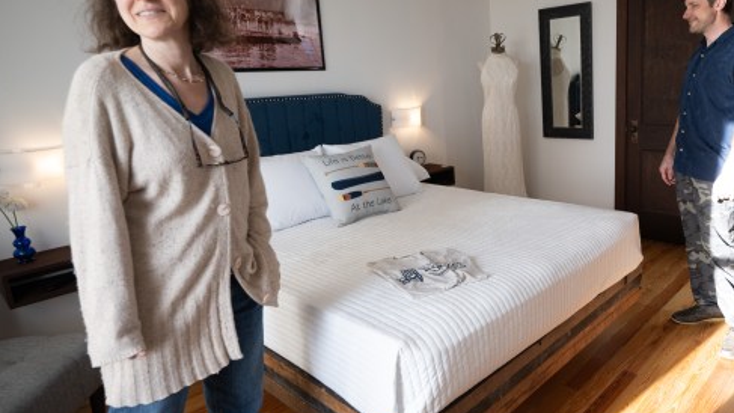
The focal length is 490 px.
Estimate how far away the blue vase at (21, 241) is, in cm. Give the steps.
Edge pixels: (21, 225), (25, 262)
Real size ~ 17.0 cm
Size in pixels = sqrt((25 - 21)**2 + (262 - 225)**2) = 37 px
Depth = focal length * real size / size in pixels = 490 * 17.0 / 37 = 225.1 cm
